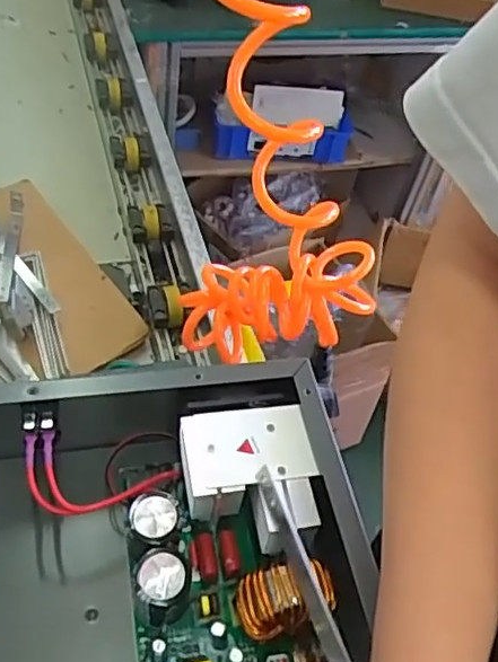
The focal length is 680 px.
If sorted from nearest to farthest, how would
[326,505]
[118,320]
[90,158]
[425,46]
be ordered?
[326,505]
[118,320]
[90,158]
[425,46]

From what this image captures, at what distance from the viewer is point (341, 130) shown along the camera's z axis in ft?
4.841

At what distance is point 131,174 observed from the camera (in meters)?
0.947

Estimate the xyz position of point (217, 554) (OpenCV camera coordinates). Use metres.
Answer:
(-0.021, 0.148, 0.455)

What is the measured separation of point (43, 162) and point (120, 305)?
389mm

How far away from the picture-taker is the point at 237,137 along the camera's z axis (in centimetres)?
144.6

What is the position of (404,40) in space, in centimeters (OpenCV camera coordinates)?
(28.8, -53.8, 123.9)

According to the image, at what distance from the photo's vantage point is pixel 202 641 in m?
0.421

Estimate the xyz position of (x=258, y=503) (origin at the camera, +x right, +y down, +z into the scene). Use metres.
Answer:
(0.005, 0.106, 0.423)

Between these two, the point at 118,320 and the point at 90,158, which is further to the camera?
the point at 90,158

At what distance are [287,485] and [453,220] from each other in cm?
19.5

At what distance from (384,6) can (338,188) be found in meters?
0.450

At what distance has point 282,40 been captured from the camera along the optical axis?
1.173m

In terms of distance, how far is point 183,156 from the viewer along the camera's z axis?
1.395m

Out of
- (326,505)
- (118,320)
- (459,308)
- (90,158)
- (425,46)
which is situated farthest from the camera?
(425,46)

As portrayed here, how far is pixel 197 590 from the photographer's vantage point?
437 mm

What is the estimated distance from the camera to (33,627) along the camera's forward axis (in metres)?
0.719

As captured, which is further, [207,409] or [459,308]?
[207,409]

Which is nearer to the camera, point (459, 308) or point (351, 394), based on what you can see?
point (459, 308)

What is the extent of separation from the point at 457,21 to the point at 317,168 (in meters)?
0.407

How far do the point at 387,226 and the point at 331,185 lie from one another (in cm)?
16.6

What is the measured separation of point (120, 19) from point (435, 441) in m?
1.030

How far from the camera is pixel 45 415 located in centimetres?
43.0
